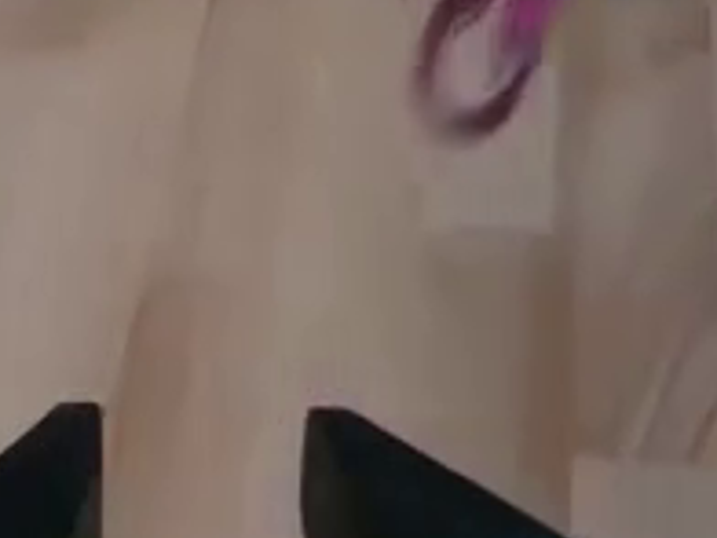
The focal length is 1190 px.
Question: For this image, determine the depth of the spot at pixel (305, 269).
Answer: 16.1 inches

Question: Depth ordering question: the spot at pixel (177, 488) in front of the spot at pixel (433, 148) relative to the camera? (Y/N)
Answer: Y

Question: Estimate the distance between the camera and the spot at pixel (349, 214).
Answer: 16.5 inches

Question: The spot at pixel (148, 510) closer than the spot at pixel (400, 225)? (Y/N)
Answer: Y

